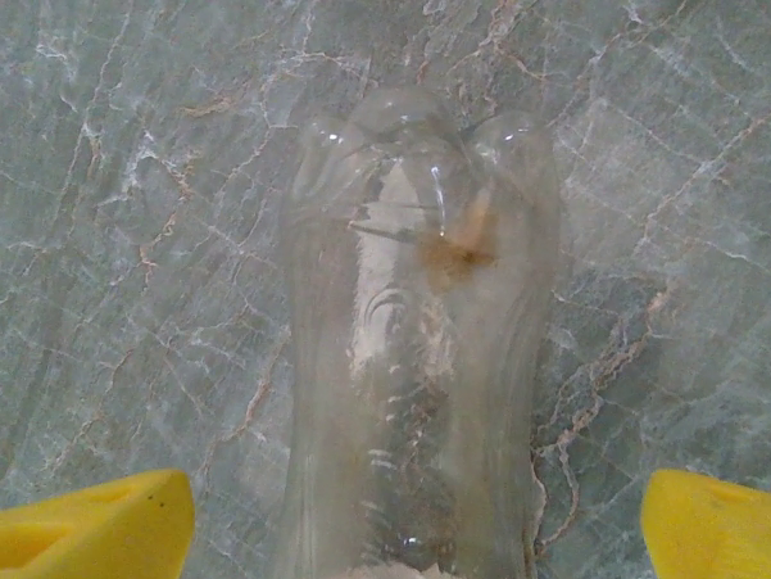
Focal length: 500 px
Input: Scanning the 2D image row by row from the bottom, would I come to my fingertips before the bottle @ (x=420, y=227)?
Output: yes
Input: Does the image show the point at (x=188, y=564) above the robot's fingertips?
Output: no
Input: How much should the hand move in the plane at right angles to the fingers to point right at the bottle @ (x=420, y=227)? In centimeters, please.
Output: right 0.1, up 3.4
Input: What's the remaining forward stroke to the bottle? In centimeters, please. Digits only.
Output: 5.6
